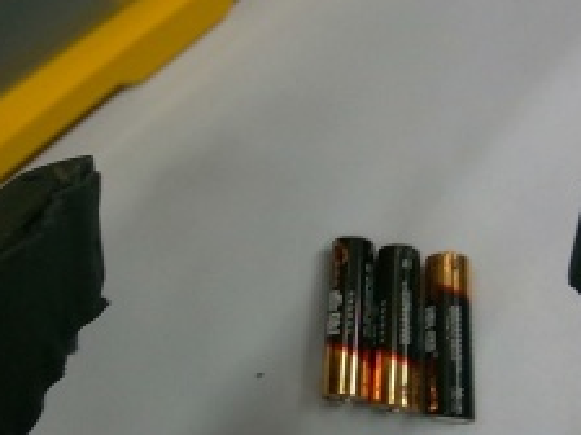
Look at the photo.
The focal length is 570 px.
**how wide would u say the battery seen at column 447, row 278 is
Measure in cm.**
It's about 1.4 cm across.

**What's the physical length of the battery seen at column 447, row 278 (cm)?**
4.9 cm.

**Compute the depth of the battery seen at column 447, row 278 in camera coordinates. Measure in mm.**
Approximately 175 mm.

